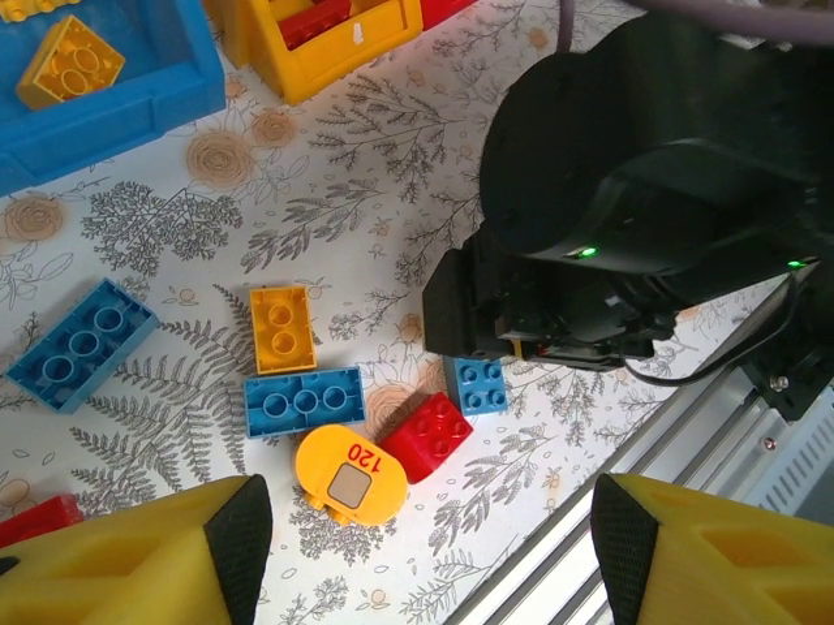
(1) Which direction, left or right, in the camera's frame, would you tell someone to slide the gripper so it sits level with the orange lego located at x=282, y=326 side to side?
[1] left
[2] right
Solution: 1
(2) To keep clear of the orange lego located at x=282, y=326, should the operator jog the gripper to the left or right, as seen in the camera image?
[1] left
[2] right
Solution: 2
